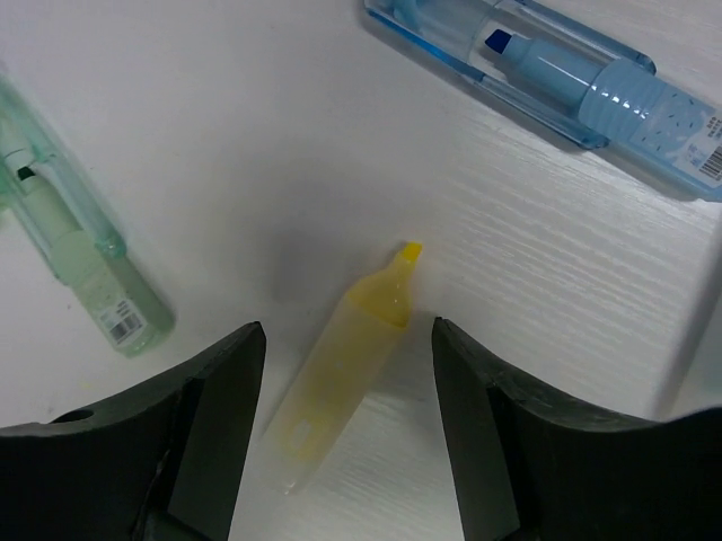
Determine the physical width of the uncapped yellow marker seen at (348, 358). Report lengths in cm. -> 2.4 centimetres
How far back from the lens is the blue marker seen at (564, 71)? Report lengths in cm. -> 12.0 centimetres
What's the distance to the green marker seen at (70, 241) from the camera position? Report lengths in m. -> 0.156 metres
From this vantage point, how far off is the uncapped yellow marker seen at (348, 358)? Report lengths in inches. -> 5.8 inches
